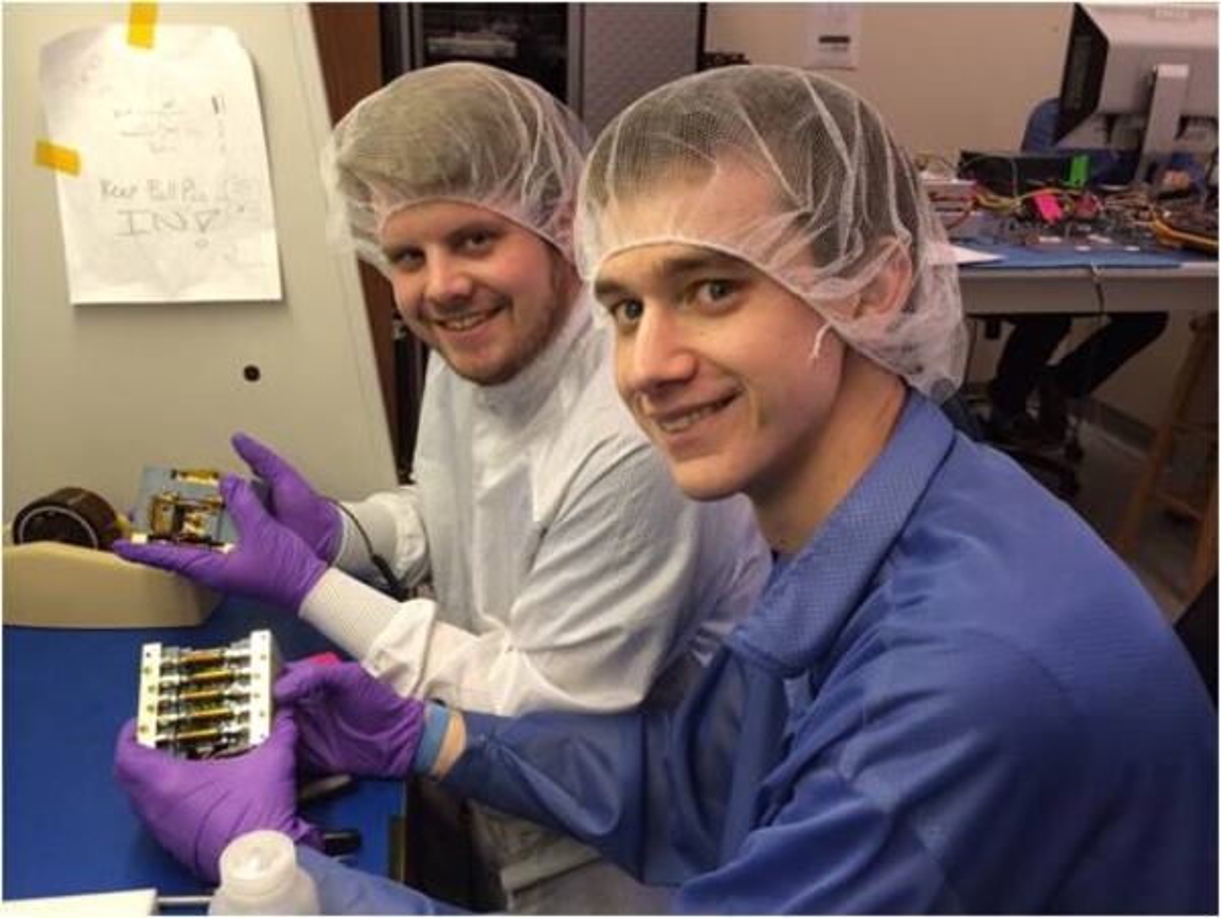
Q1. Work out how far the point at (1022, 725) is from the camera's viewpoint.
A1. 74.2 cm.

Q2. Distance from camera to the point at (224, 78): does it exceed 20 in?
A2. Yes.

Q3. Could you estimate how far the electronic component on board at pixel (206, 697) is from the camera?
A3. 97.1 cm.

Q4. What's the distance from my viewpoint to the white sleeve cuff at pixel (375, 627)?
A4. 109.3 cm.

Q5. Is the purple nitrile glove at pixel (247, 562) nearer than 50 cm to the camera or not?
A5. No.

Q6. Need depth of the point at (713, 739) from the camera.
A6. 101.5 cm.

